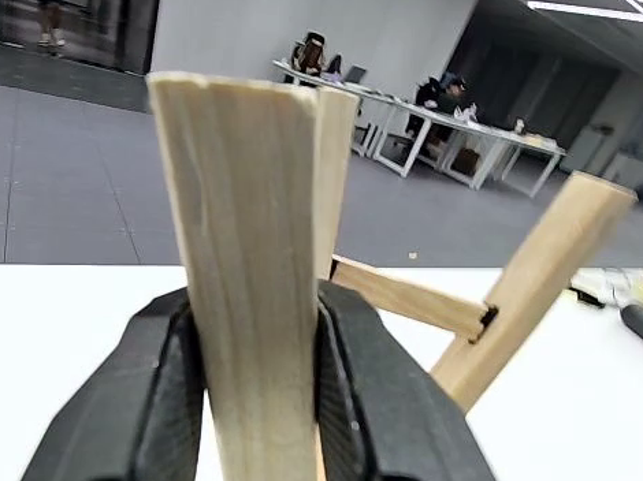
Prompt: How far is the point at (231, 336) located from the point at (252, 450)? (Unit: inches) A rough figure will do. Don't use digits.
Response: One inch

Prompt: distance camera the point at (203, 383)
(Unit: inches) A rough figure will do. Don't use digits.
Response: Three inches

Prompt: If I'm looking through this camera, how far away is the point at (231, 336)? (Unit: inches) A rough figure will do. Don't use digits.
Response: Three inches

